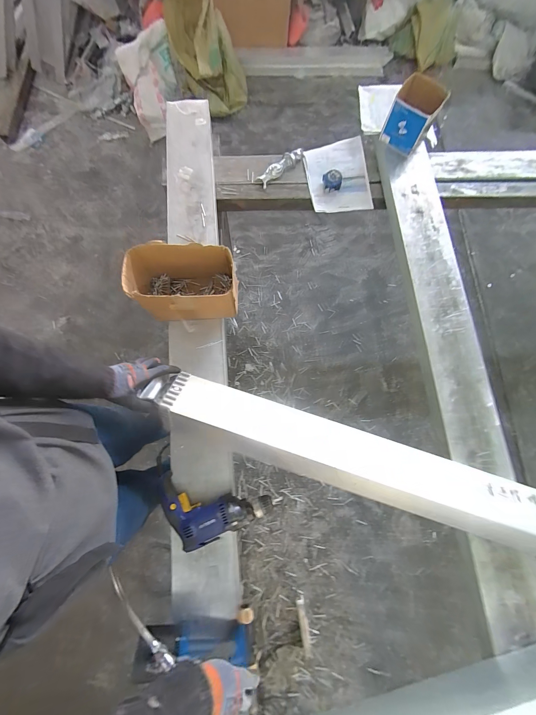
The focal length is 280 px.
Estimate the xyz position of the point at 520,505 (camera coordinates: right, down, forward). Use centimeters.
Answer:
(52.1, 30.6, 57.3)

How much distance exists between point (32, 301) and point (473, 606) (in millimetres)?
2435

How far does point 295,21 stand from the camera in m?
1.72

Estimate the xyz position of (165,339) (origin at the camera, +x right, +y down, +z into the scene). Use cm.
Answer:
(-52.2, -9.4, 141.1)

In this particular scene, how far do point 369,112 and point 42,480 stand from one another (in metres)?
1.37

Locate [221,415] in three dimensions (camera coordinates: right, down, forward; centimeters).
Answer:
(-9.9, 12.3, 58.5)

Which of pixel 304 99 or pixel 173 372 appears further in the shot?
pixel 304 99

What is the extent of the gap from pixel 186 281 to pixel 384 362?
106.3 cm

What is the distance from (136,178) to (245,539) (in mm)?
2012

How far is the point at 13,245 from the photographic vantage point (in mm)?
1513

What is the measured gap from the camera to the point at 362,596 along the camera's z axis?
1135mm

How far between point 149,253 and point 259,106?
1.73m

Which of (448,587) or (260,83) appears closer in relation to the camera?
(448,587)

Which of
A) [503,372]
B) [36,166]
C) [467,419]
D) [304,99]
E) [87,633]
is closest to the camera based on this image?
[467,419]

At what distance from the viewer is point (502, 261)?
158.0cm

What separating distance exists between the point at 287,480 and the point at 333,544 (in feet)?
1.05

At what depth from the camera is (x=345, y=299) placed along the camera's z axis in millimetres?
1495

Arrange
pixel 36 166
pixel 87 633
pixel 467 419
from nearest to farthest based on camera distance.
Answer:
pixel 467 419 < pixel 87 633 < pixel 36 166

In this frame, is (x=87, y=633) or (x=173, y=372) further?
(x=87, y=633)

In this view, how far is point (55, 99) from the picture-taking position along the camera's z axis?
1.75 meters

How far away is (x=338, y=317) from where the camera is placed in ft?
4.78

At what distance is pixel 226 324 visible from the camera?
1437mm

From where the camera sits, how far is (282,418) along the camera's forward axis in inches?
23.54
